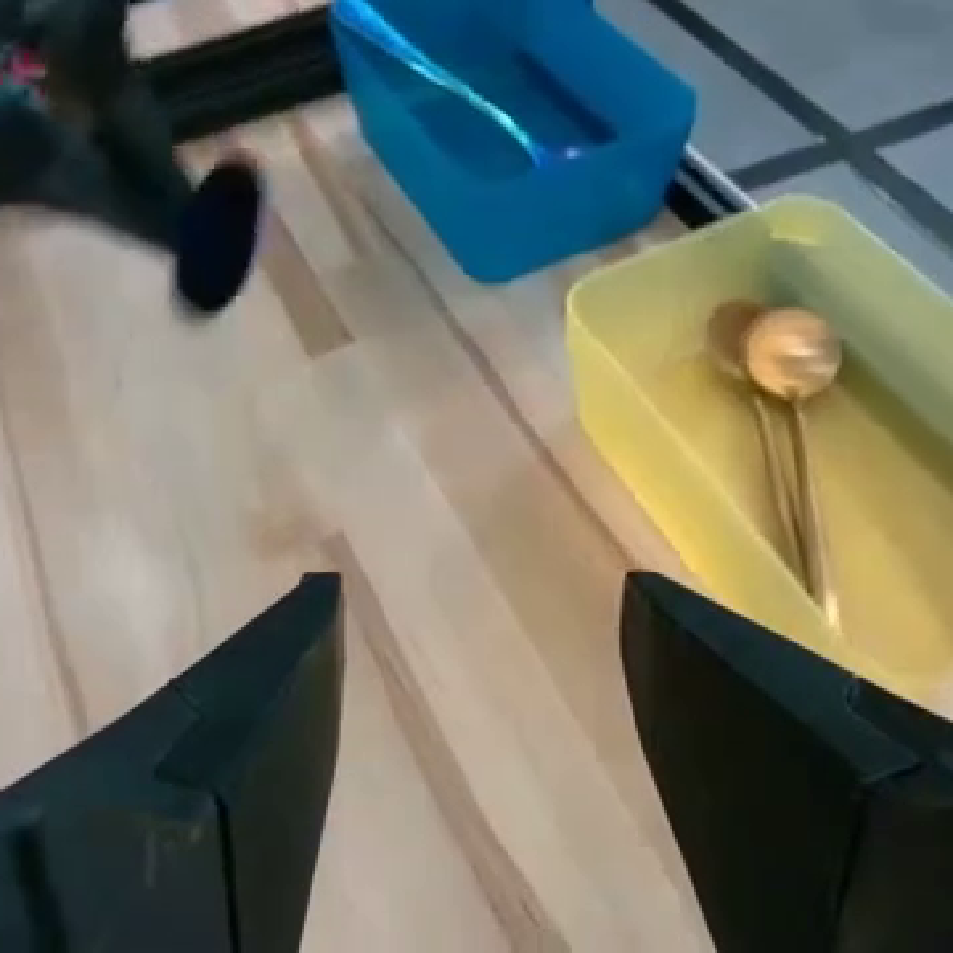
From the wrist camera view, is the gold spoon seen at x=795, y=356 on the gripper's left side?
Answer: no
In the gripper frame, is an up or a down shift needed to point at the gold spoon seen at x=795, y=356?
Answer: down
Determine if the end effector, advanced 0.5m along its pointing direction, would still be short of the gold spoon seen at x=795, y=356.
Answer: no
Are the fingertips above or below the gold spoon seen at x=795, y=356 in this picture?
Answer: below
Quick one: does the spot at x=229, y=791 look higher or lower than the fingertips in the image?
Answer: lower
